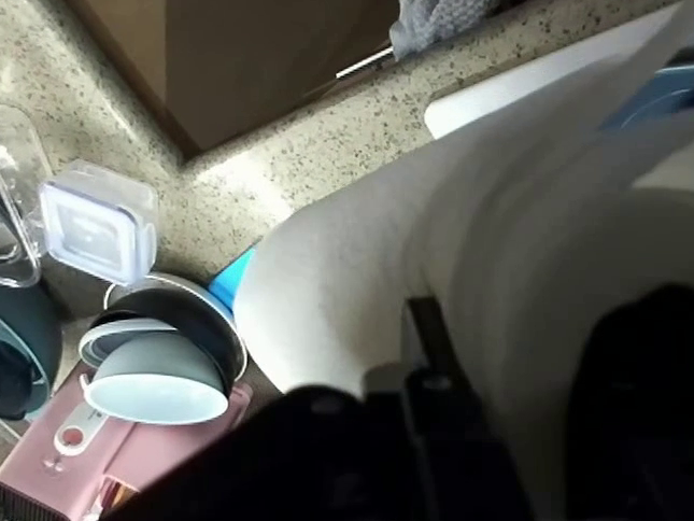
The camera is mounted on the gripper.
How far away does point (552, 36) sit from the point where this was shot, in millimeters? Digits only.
546
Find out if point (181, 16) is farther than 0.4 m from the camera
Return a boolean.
True
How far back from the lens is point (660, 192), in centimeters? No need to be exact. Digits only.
16
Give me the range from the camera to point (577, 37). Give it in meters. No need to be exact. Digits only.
0.54
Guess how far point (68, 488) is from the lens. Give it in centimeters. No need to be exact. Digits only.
84
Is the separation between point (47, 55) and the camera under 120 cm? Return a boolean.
True
